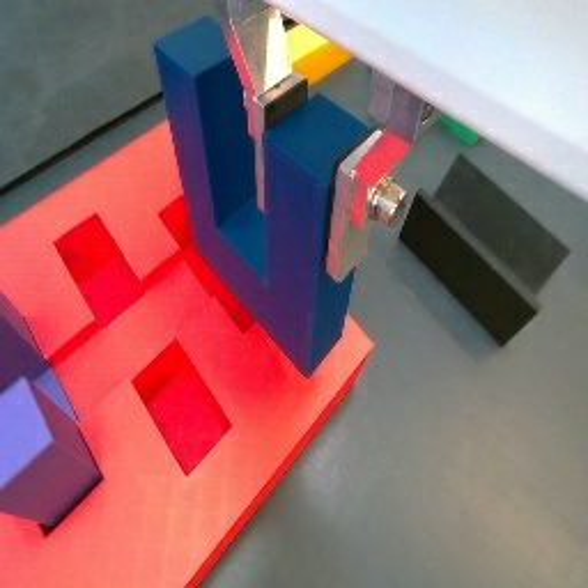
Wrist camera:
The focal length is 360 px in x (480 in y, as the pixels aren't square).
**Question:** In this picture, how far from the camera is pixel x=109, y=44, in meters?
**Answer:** 0.365 m

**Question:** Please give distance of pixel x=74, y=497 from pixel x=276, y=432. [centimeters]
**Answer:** 11.3 cm

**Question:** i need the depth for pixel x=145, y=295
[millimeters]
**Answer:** 257 mm

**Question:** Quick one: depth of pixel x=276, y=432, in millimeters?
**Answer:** 217 mm

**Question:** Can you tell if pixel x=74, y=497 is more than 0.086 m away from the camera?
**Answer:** yes

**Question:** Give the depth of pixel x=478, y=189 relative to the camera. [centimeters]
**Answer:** 34.7 cm

